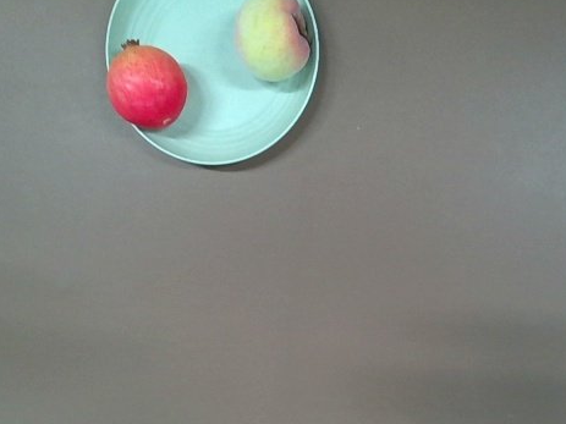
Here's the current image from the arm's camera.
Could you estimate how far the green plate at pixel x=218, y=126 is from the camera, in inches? 20.6 inches
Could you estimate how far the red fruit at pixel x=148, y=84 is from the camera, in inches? 17.9 inches
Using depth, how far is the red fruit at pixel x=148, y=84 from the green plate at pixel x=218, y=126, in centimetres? 9.2 centimetres
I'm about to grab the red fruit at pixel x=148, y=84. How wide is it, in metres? 0.078 metres
